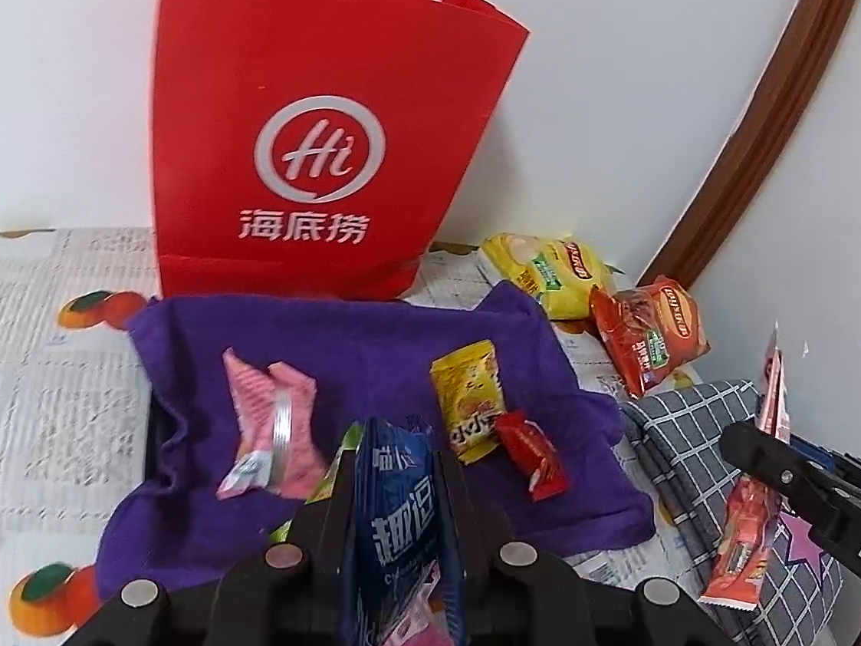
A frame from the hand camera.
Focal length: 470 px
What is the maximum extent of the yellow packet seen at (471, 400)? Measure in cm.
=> 8.0 cm
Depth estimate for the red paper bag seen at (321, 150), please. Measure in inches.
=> 11.2 in
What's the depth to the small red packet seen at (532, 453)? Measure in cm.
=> 31.9 cm
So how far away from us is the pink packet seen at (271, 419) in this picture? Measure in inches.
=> 10.0 in
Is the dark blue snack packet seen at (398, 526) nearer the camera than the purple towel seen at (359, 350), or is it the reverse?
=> the dark blue snack packet
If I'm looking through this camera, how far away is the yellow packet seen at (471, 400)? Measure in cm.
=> 32.8 cm
